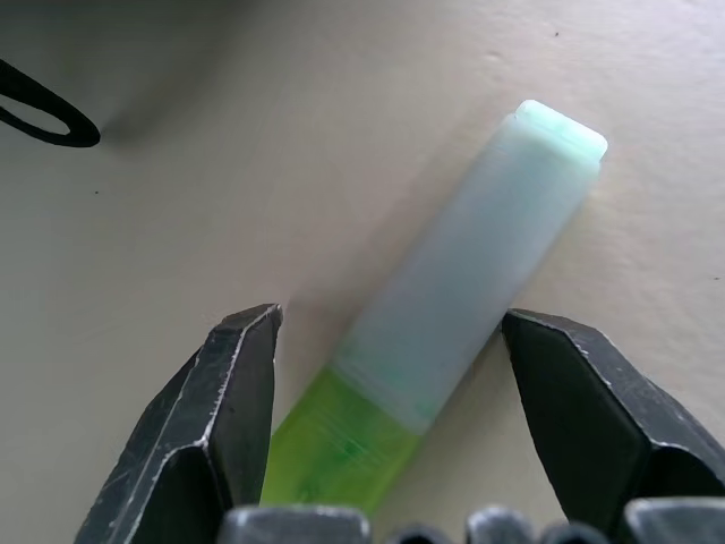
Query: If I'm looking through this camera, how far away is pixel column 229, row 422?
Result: Roughly 6.4 centimeters.
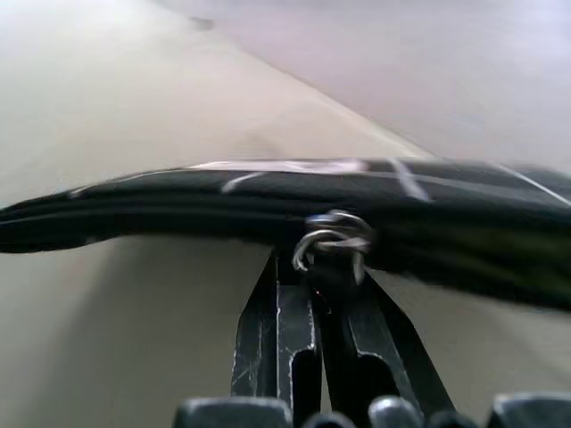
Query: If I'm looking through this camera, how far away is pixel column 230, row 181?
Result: Roughly 7.8 centimeters.
